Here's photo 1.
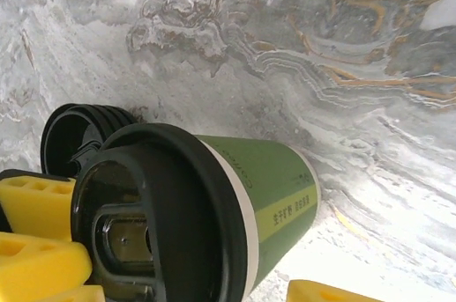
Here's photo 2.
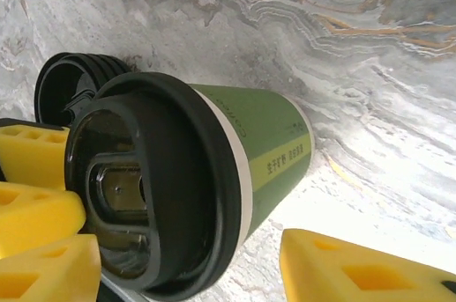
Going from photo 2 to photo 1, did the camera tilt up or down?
up

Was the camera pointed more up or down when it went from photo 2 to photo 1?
up

